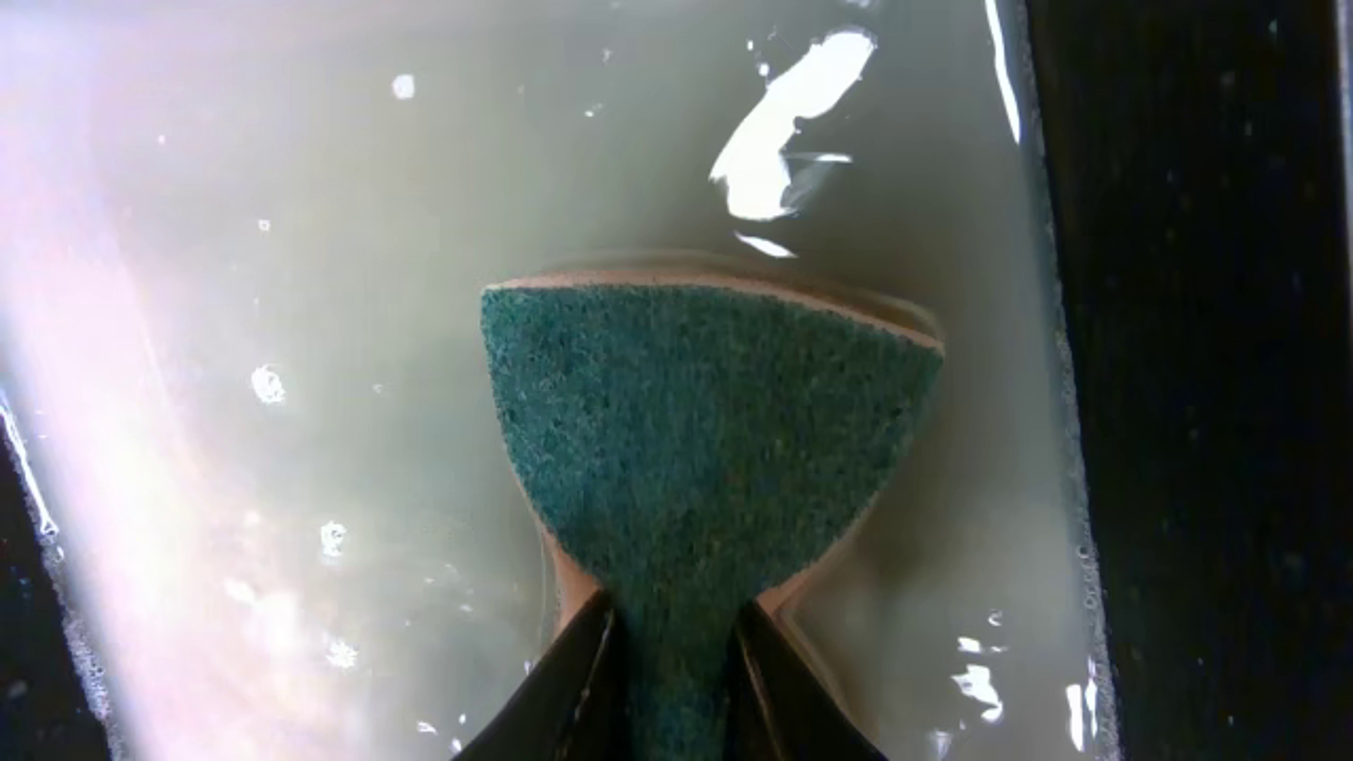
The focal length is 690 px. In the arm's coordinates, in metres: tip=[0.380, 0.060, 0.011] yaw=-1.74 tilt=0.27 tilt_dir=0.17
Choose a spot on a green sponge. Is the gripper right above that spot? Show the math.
Green sponge: pixel (711, 398)
Where the gripper would land: (668, 629)
Error right in the picture: about 0.005 m
Error up in the picture: about 0.033 m
Picture right, in the arm's axes = (cos(yaw), sin(yaw)) = (cos(-1.74), sin(-1.74)) = (-0.168, -0.986)
Picture up, in the arm's axes = (-sin(yaw), cos(yaw)) = (0.986, -0.168)
Move = error right * picture right + error up * picture up = 0.005 * (-0.168, -0.986) + 0.033 * (0.986, -0.168) = (0.032, -0.010) m
Target = tip + move = (0.380, 0.060) + (0.032, -0.010) = (0.412, 0.050) m
Distance to move = sqrt(0.032^2 + (-0.010)^2) = 0.034 m
Lined up (within 0.02 m)? 0.034 >= 0.02, so no
